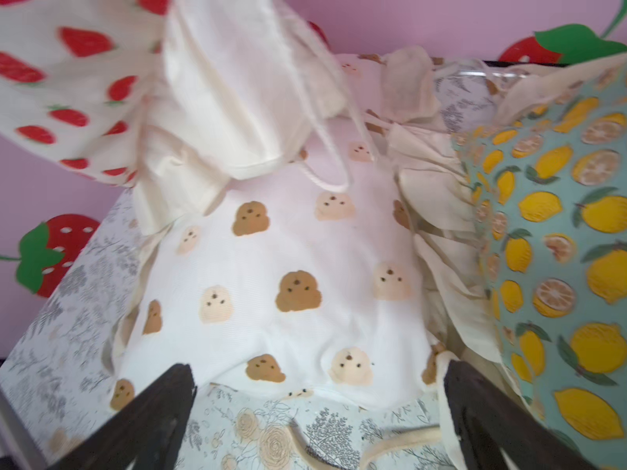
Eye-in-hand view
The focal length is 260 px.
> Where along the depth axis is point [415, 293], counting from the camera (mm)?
The z-distance from the camera to point [415, 293] is 234 millimeters.
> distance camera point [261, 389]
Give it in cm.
From where the picture was taken, point [261, 389] is about 25.5 centimeters away.
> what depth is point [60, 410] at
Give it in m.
In this image, the depth of point [60, 410] is roughly 0.391 meters.
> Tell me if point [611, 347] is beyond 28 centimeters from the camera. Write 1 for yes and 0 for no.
0
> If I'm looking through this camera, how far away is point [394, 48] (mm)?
In this image, the depth of point [394, 48] is roughly 472 millimeters.
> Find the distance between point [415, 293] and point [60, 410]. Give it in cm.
Measured in 3D, the distance from point [415, 293] to point [60, 410] is 51.9 centimeters.
